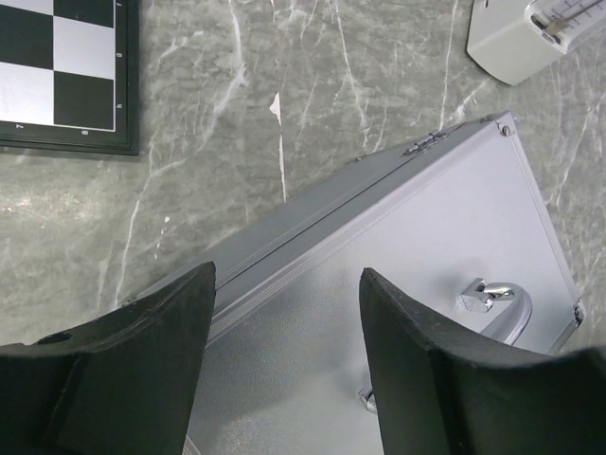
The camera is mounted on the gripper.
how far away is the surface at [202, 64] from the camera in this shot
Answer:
300 millimetres
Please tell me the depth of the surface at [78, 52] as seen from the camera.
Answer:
244 millimetres
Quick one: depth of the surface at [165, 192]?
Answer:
287 millimetres
